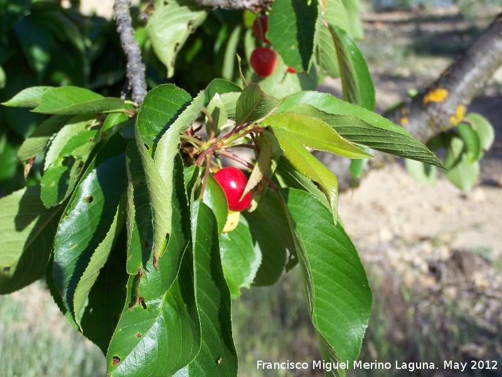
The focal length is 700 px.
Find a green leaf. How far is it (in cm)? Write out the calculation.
Pixel: (165, 153)
Edge pixels: (155, 264), (167, 84)
Span in the image = sqrt((167 - 155)^2 + (264 - 84)^2) = 180 px
Actual span: about 7.0 cm
Distance from the camera = focal length * actual span / span in the image = 700 * 7.0 / 180 = 27.2 cm
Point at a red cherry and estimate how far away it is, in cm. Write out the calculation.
Pixel: (233, 187)
Edge pixels: (224, 168), (243, 209)
Span in the image = sqrt((243 - 224)^2 + (209 - 168)^2) = 45 px
Actual span: about 2.0 cm
Distance from the camera = focal length * actual span / span in the image = 700 * 2.0 / 45 = 31.1 cm
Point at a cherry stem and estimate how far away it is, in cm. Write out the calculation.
Pixel: (205, 176)
Edge pixels: (201, 200), (209, 154)
Span in the image = sqrt((209 - 201)^2 + (200 - 154)^2) = 47 px
Actual span: about 2.0 cm
Distance from the camera = focal length * actual span / span in the image = 700 * 2.0 / 47 = 29.8 cm
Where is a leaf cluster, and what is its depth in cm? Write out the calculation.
Pixel: (458, 152)
Edge pixels: (420, 182), (491, 124)
Span in the image = sqrt((491 - 420)^2 + (182 - 124)^2) = 92 px
Actual span: about 8.6 cm
Distance from the camera = focal length * actual span / span in the image = 700 * 8.6 / 92 = 65.4 cm
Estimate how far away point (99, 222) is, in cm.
29.5
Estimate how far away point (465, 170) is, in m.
0.674
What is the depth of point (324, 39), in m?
0.398
